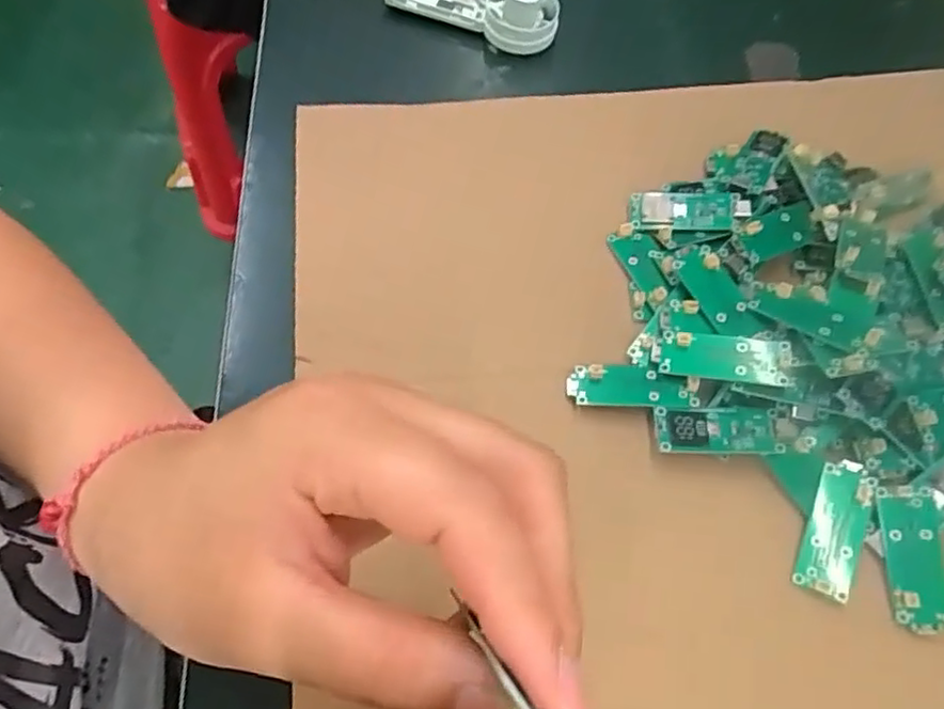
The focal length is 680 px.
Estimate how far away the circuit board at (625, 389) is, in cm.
27.1
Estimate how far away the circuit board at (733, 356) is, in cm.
26.8
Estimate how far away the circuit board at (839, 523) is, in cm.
25.1
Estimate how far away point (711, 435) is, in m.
0.259
